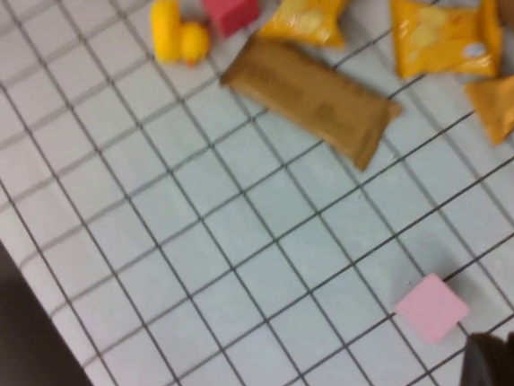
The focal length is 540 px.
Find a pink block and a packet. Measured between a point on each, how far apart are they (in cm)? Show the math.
Pink block: at (431, 309), depth ≈ 38.4 cm
Packet: at (272, 72), depth ≈ 44.3 cm
Offset in the image plane ≈ 21.6 cm
Depth offset = 44.3 − 38.4 = 5.9 cm
Total distance = √(offset in the image plane² + depth offset²) = √(21.6² + 5.9²) = 22.4 cm
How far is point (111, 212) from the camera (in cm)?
44.1
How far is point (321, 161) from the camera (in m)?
0.442
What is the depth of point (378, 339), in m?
0.415
